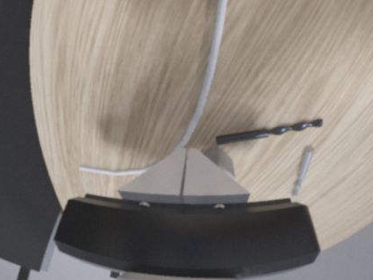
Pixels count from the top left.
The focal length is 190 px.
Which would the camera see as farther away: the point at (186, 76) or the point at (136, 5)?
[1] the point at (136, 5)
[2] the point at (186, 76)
[2]

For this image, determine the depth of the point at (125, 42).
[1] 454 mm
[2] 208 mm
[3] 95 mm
[3]

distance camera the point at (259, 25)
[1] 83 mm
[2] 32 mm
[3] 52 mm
[1]

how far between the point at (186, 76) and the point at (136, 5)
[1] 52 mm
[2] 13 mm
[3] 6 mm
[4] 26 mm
[1]

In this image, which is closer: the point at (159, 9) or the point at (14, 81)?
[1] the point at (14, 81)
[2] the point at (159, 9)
[2]

